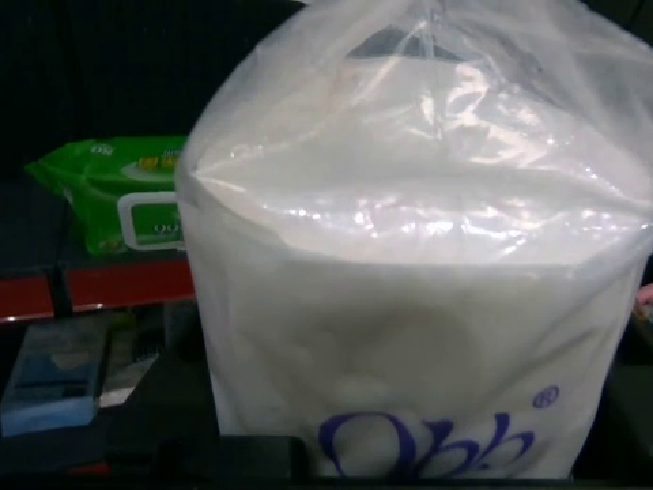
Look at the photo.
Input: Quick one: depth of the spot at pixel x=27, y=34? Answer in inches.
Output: 20.7 in
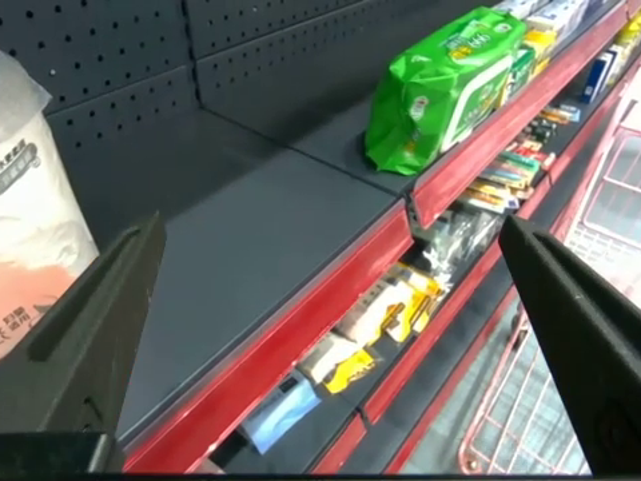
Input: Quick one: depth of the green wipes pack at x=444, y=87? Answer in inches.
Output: 14.1 in
